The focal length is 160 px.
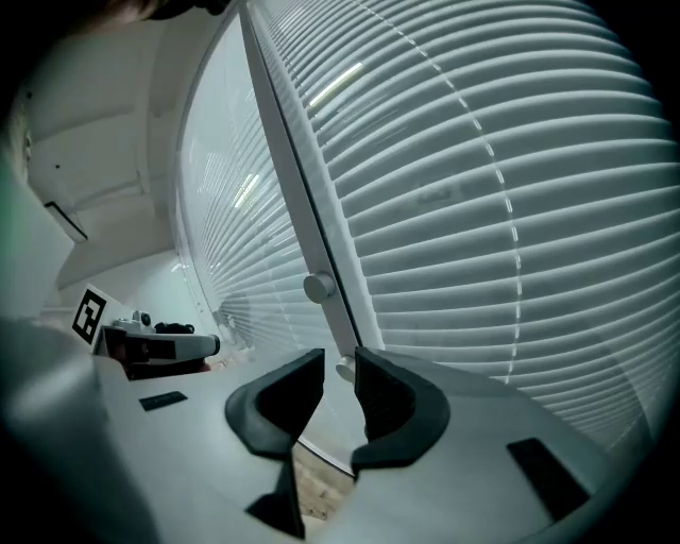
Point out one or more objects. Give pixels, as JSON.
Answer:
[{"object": "small white knob", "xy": [344, 370]}]

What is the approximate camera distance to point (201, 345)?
0.135 metres

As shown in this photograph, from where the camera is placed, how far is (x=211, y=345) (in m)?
0.146

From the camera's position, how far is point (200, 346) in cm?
13.4

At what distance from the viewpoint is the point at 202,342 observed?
137mm

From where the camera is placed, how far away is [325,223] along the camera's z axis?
0.533ft
